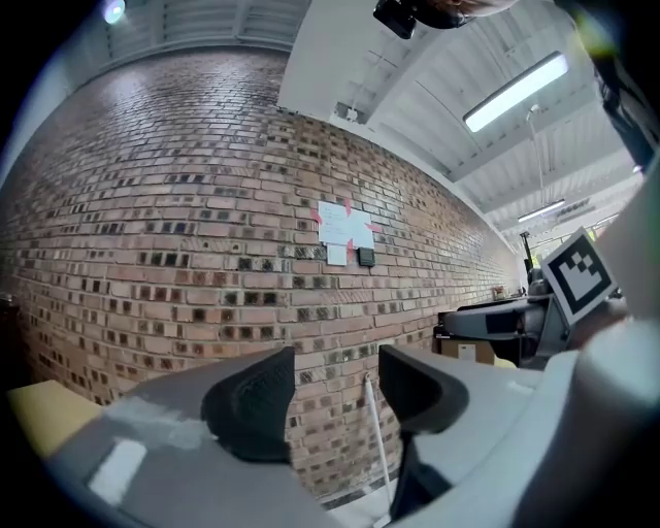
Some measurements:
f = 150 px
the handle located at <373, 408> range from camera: 21 inches
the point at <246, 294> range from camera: 19 inches
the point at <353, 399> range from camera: 22 inches
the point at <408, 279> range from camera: 33 inches
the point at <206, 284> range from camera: 17 inches
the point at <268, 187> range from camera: 24 inches
